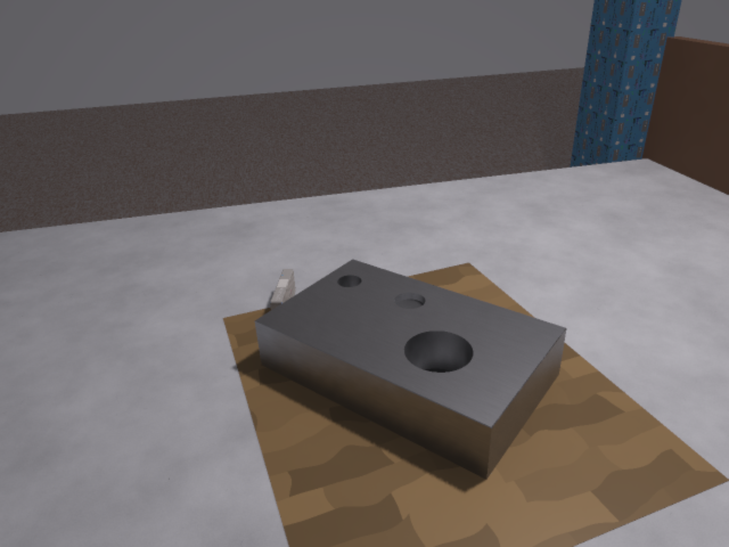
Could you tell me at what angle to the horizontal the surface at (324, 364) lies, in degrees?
Roughly 90°.
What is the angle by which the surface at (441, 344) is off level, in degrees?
Roughly 90°.
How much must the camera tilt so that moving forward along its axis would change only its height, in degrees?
Roughly 61°.
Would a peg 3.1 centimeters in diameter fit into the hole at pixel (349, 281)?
No.
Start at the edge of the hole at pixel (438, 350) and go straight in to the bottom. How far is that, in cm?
Roughly 3.6 centimeters.
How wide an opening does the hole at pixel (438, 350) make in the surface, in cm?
Roughly 4.9 centimeters.
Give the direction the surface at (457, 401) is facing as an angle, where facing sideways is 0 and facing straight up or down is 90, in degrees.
Roughly 90°.
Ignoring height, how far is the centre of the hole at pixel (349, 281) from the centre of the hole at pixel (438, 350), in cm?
Roughly 12.2 centimeters.
